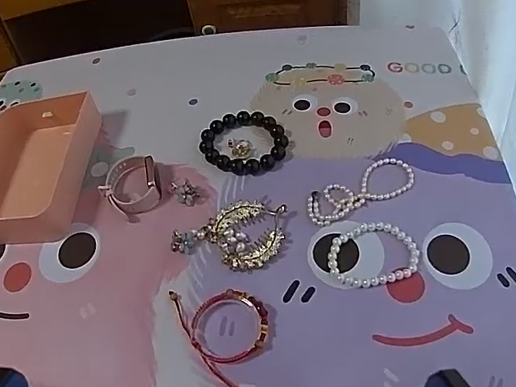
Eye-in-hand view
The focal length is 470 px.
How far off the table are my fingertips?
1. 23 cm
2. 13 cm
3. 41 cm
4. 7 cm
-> 1. 23 cm
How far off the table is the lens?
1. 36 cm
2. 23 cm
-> 1. 36 cm
